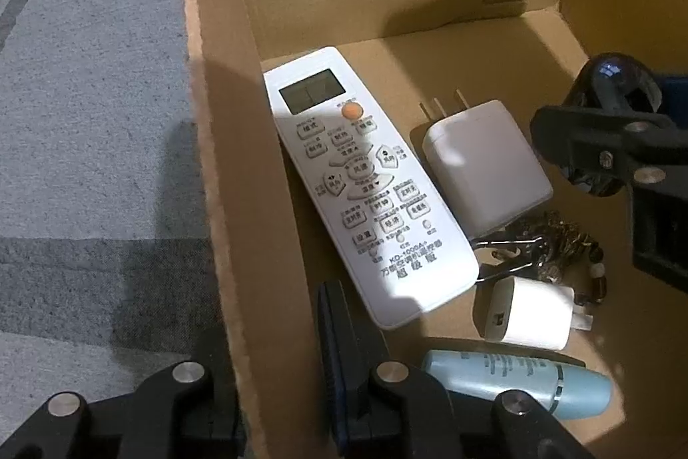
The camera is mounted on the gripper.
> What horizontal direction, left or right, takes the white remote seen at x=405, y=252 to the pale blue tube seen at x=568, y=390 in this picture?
right
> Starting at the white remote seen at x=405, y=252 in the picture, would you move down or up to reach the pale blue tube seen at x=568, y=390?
down
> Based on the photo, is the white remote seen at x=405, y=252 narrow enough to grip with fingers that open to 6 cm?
yes
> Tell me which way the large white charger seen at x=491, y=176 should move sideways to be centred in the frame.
left
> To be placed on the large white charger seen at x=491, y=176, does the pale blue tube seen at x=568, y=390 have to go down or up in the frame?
up
